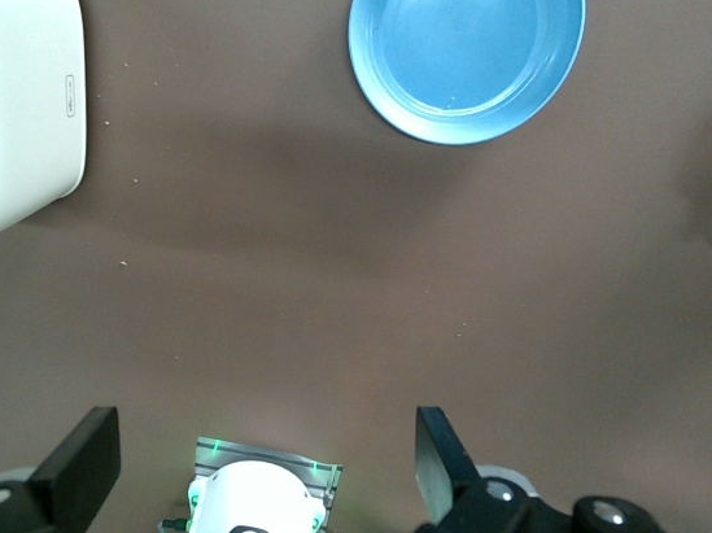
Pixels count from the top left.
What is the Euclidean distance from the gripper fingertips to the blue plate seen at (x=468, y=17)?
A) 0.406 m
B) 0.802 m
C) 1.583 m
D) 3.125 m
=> A) 0.406 m
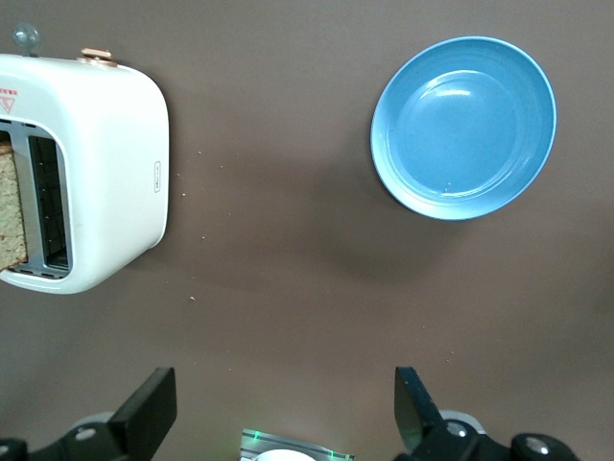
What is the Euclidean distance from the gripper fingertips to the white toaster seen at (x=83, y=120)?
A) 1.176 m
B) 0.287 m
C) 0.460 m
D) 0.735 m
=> B) 0.287 m
